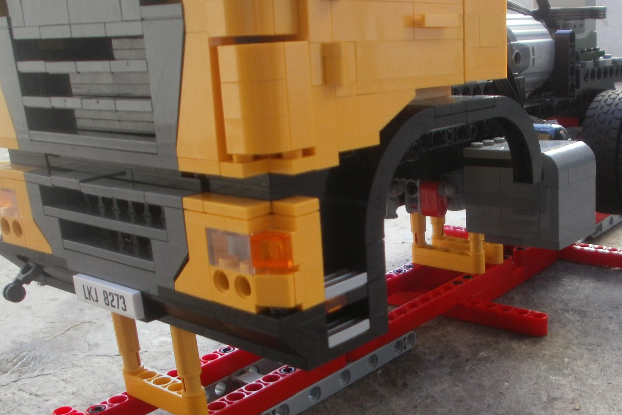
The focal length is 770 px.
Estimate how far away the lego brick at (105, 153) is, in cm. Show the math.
Edge pixels: (23, 146), (175, 154)
Real size ≈ 4.4 cm
Size in pixels = √((175 − 23)² + (154 − 146)²) = 152 px
Distance from the camera = focal length × real size / size in pixels = 770 × 4.4 / 152 = 22.3 cm
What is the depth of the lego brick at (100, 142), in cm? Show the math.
Edge pixels: (30, 136), (157, 145)
Real size ≈ 3.7 cm
Size in pixels = √((157 − 30)² + (145 − 136)²) = 127 px
Distance from the camera = focal length × real size / size in pixels = 770 × 3.7 / 127 = 22.4 cm
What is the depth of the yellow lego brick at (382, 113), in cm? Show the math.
Edge pixels: (356, 96), (414, 96)
Real size ≈ 1.5 cm
Size in pixels = 414 − 356 = 58 px
Distance from the camera = focal length × real size / size in pixels = 770 × 1.5 / 58 = 19.9 cm
